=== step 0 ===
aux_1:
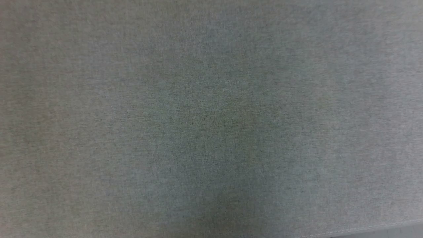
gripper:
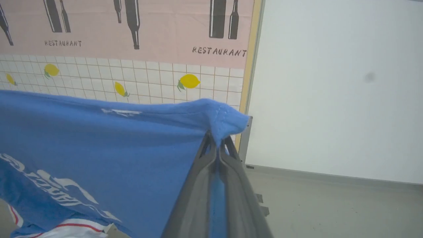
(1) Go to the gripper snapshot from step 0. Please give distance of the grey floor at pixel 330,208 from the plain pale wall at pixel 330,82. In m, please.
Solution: 0.548 metres.
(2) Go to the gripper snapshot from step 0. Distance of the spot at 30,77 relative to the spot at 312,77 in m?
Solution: 1.121 metres.
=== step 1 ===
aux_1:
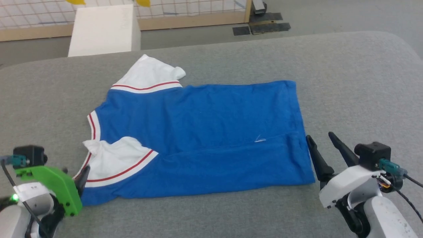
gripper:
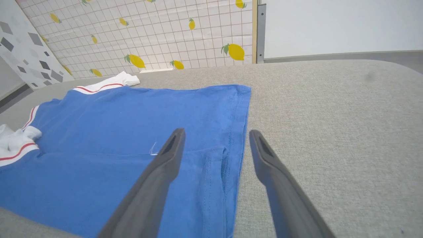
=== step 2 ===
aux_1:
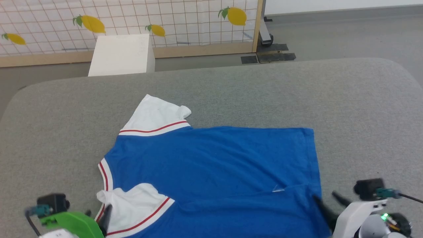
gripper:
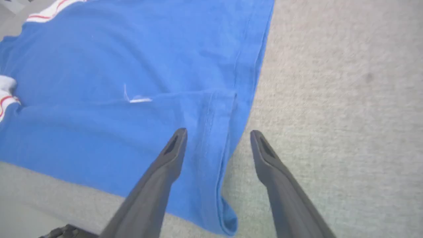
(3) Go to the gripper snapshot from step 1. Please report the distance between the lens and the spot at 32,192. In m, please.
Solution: 0.181 metres.
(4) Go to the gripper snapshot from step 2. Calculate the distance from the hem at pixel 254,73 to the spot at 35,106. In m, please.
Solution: 0.252 metres.
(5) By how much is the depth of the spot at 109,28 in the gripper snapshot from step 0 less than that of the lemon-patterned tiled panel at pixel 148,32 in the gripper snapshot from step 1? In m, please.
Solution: 0.295 metres.
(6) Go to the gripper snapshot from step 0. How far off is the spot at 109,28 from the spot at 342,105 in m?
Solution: 0.875 metres.
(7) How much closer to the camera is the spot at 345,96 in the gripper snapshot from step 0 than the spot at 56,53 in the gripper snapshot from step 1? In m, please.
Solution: 0.332 metres.
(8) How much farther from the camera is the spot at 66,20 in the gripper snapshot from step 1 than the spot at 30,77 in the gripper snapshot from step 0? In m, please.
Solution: 0.168 metres.
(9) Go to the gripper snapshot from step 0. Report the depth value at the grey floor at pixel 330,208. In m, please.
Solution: 0.698 metres.
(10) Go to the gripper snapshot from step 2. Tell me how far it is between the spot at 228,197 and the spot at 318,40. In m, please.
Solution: 0.145 metres.
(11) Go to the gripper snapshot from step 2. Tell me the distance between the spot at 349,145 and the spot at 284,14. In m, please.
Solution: 0.124 metres.
